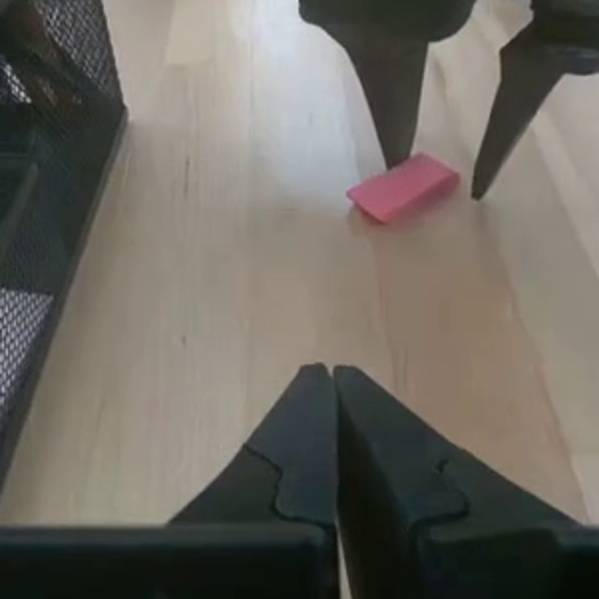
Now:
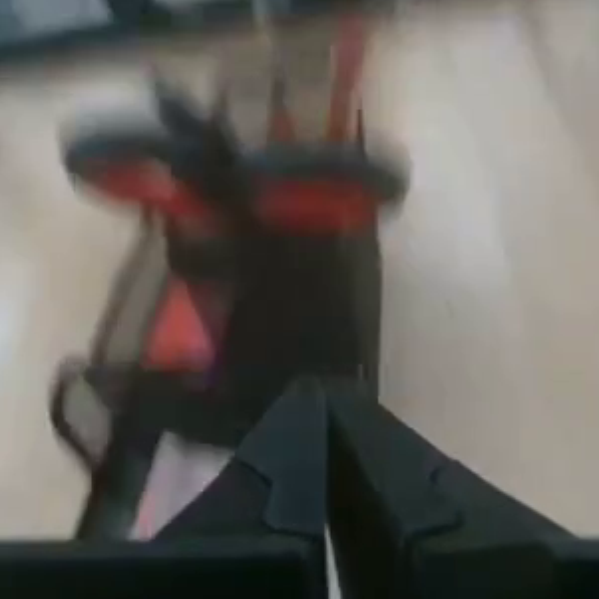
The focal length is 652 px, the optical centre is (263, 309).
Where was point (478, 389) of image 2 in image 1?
[201, 210]
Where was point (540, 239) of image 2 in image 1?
[295, 94]
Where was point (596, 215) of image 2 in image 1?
[349, 78]
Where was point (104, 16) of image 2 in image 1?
out of view
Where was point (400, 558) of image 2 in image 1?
on the gripper
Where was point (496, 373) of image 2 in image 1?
[221, 198]
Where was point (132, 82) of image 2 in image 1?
out of view
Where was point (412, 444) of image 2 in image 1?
on the gripper
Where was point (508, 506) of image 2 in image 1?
on the gripper
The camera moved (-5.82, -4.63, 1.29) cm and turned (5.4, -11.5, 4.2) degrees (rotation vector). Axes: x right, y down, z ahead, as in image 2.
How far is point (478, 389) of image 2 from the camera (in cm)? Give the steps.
Match in image 1: (201, 210)
Lens distortion: small
Without the rotation = (201, 210) rotated by (-5.4, 11.5, -4.2) degrees = (327, 272)
Shift in x = 327 - 478 = -151 px
Pixels from centre = 327 - 263 = 64 px
Depth = (focal length * move right - pixels from centre * move ahead) / shift = (652 * (-5.82) - 64 * 1.29) / (-151) = (-3794.64 - 82.56) / (-151) = -3877.2 / (-151) = 25.7 cm
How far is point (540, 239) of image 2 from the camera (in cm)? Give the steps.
Match in image 1: (295, 94)
Lens distortion: small
Without the rotation = (295, 94) rotated by (-5.4, 11.5, -4.2) degrees = (413, 149)
Shift in x = 413 - 540 = -127 px
Pixels from centre = 413 - 263 = 150 px
Depth = (focal length * move right - pixels from centre * move ahead) / shift = (652 * (-5.82) - 150 * 1.29) / (-127) = (-3794.64 - 193.5) / (-127) = -3988.14 / (-127) = 31.4 cm
